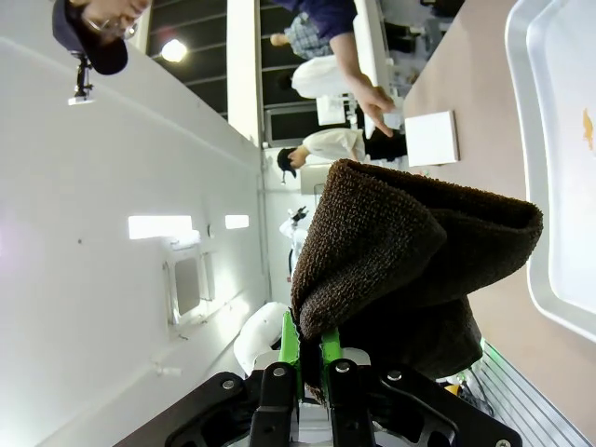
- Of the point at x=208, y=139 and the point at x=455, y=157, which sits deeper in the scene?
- The point at x=208, y=139 is the farther one.
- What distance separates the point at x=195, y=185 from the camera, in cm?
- About 340.2 cm from the camera.
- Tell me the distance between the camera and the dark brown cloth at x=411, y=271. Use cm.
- 11.1 cm.
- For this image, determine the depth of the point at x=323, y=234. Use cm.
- The camera is 11.7 cm from the point at x=323, y=234.
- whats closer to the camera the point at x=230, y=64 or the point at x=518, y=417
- Looks like the point at x=518, y=417.
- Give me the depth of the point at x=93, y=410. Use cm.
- 167.7 cm or so.
